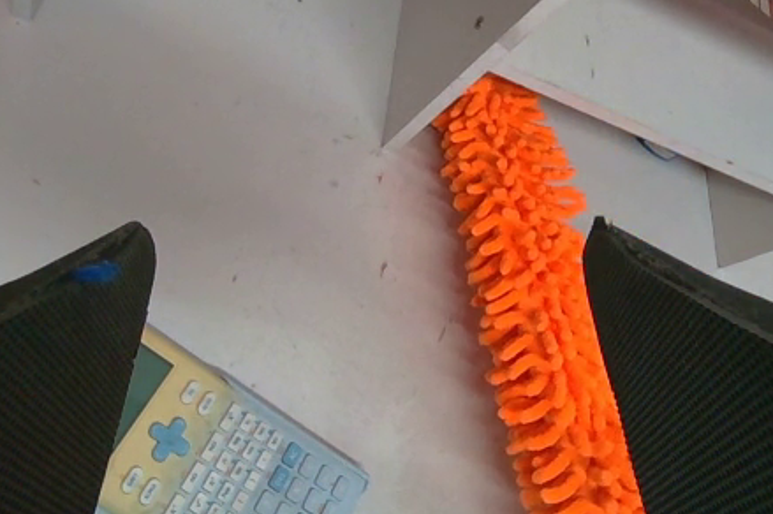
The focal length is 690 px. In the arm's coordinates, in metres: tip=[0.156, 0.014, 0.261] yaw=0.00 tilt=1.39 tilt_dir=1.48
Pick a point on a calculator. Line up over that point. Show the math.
Calculator: at (217, 479)
Spot straight below the gripper: (160, 399)
Error right in the image ≈ 0.032 m
Error up in the image ≈ -0.036 m
Image right, in the arm's axes = (cos(yaw), sin(yaw)) = (cos(0.00), sin(0.00)) = (1.000, 0.000)
Image up, in the arm's axes = (-sin(yaw), cos(yaw)) = (0.000, 1.000)
Move = error right × image right + error up × image up = 0.032 × (1.000, 0.000) + (-0.036) × (0.000, 1.000) = (0.032, -0.036) m
Target = tip + move = (0.156, 0.014) + (0.032, -0.036) = (0.188, -0.022) m
Distance to move = √(0.032² + (-0.036)²) = 0.048 m
Already lined up (within 0.02 m)? 0.048 ≥ 0.02, so no
